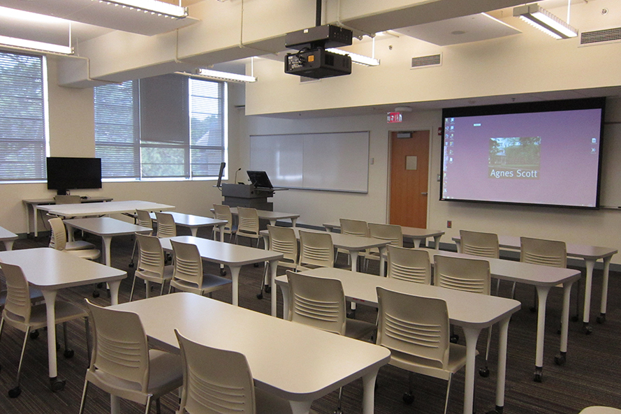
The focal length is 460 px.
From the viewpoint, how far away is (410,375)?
3071 mm

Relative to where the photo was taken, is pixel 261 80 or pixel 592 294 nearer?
pixel 592 294

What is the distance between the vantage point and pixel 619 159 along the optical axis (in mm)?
6718

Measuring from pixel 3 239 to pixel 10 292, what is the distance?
159 cm

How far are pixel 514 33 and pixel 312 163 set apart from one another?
544 cm

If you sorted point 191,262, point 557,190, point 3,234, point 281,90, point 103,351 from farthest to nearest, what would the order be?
point 281,90 → point 557,190 → point 3,234 → point 191,262 → point 103,351

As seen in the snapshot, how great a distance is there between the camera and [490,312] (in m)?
2.59

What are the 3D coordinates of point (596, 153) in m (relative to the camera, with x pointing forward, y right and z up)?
(6.73, 4.16, 0.78)

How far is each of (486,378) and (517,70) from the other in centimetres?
444

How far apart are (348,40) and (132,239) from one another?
21.4 feet

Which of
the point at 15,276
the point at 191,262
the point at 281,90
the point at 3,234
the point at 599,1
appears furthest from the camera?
the point at 281,90

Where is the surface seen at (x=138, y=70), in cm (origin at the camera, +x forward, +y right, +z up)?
(738, -273, 218)

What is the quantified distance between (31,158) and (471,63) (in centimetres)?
826

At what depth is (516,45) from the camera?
246 inches

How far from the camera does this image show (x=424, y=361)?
262 cm

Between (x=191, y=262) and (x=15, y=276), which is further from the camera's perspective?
(x=191, y=262)

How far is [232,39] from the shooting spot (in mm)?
5646

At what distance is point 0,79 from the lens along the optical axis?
8625 millimetres

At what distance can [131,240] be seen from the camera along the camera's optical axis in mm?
9044

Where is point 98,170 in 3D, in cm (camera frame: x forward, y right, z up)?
(979, -447, 77)

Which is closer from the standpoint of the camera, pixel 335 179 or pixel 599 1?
pixel 599 1

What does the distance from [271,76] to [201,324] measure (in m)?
7.74

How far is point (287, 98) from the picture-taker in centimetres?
913
